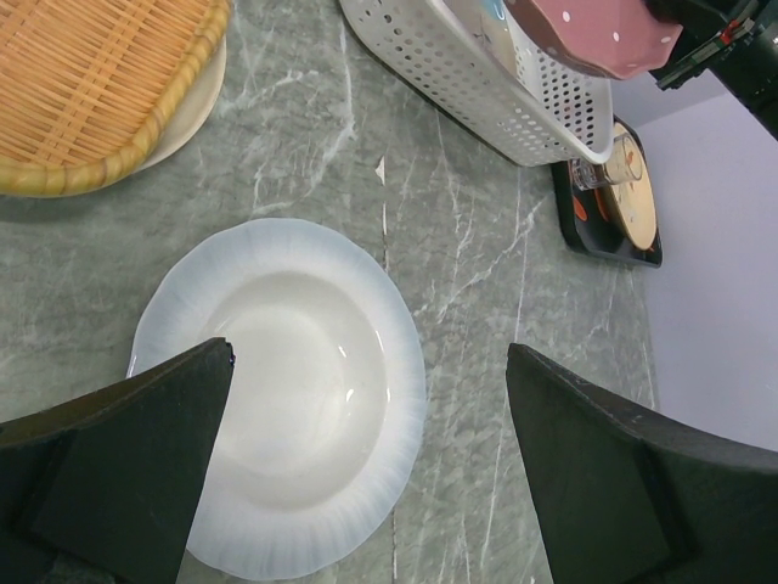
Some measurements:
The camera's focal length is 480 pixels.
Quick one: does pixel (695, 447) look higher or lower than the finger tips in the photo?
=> Lower.
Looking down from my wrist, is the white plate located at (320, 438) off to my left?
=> Yes.
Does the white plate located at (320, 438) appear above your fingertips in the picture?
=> No.
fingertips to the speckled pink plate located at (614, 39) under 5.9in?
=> No.
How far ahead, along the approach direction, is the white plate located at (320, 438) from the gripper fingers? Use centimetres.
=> 3.2cm.
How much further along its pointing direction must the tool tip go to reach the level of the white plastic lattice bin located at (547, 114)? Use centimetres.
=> 29.6cm.
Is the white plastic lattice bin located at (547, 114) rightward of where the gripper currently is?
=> Yes.
